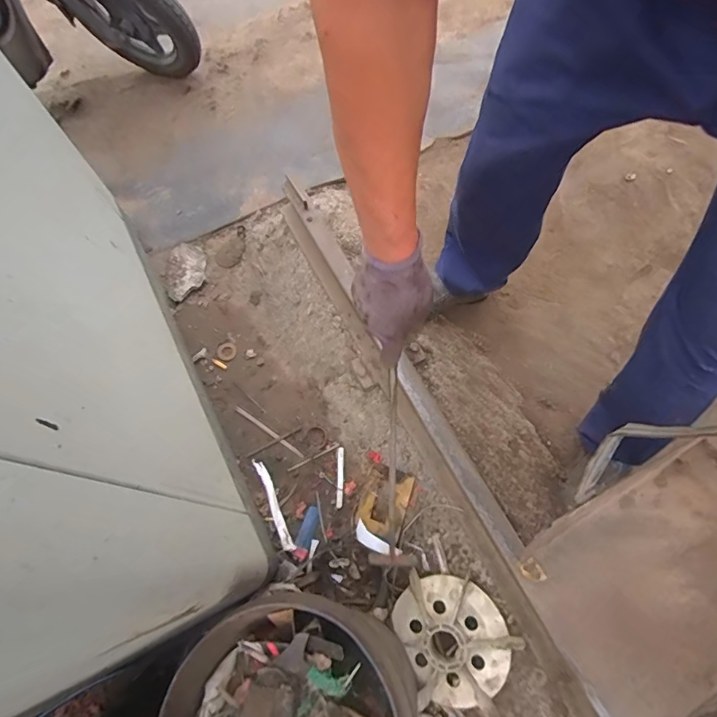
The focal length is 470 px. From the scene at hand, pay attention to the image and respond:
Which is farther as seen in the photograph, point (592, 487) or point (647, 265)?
point (647, 265)

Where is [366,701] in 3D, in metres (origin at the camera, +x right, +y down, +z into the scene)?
(0.012, 0.476, 0.648)

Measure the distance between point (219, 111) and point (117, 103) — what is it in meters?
0.313

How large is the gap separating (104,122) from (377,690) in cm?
153.5

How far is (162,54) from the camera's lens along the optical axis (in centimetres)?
129.8

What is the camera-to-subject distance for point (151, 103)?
136.9cm

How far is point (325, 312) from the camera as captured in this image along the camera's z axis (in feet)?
3.394

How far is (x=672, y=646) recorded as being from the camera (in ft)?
1.936

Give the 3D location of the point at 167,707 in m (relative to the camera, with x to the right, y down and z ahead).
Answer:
(-0.230, 0.420, 0.562)

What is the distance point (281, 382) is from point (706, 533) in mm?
809

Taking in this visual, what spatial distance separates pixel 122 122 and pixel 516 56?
4.053 feet

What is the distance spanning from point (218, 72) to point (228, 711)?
1.556m

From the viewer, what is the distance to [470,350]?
1.066 metres

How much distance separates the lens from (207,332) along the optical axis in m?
1.104

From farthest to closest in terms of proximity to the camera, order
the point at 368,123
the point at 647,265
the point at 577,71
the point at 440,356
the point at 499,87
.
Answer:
the point at 647,265 → the point at 440,356 → the point at 499,87 → the point at 577,71 → the point at 368,123

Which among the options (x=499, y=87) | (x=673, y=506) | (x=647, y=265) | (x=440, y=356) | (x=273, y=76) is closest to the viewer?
(x=499, y=87)

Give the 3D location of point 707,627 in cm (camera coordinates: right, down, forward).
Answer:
(44.6, 34.3, 59.7)

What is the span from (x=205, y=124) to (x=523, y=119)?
106.2 cm

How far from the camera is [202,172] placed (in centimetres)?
127.1

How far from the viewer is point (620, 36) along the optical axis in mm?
447

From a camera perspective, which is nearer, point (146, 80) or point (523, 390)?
point (523, 390)

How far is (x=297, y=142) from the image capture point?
1.262 meters

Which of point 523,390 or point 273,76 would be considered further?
point 273,76
